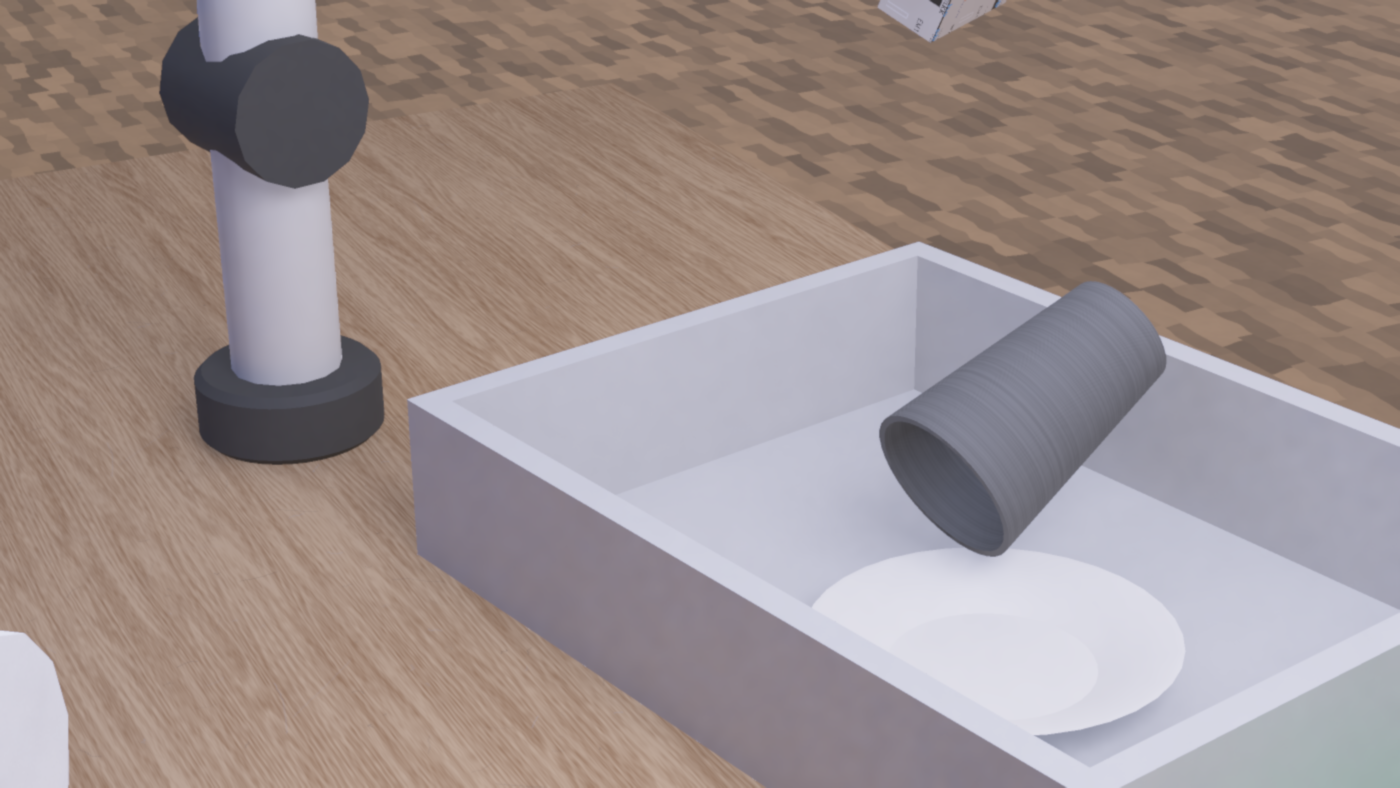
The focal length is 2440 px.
1. Depth of the cup seen at <1022, 416> from the viewer?
(a) 1932 mm (b) 989 mm (c) 7379 mm (d) 3776 mm
b
2. How much distance separates the camera from the plate seen at <1017, 632>?
(a) 529 mm (b) 3507 mm (c) 1867 mm (d) 993 mm
d
3. Is the spot at <985, 779> more in the foreground than the spot at <18, 549>?
(a) Yes (b) No
a
4. Range to the spot at <1082, 299>?
(a) 1981 mm (b) 1026 mm
b
5. Length of the straight line joining the spot at <985, 779> and the plate seen at <1017, 632>?
(a) 289 mm (b) 200 mm (c) 138 mm (d) 418 mm
b
6. What's nearer the camera in this picture, the spot at <1193, 762> or the spot at <849, 576>?
(a) the spot at <1193, 762> (b) the spot at <849, 576>
a
7. Need to know if the spot at <995, 86> is further from the camera than the spot at <770, 422>.
(a) No (b) Yes
b
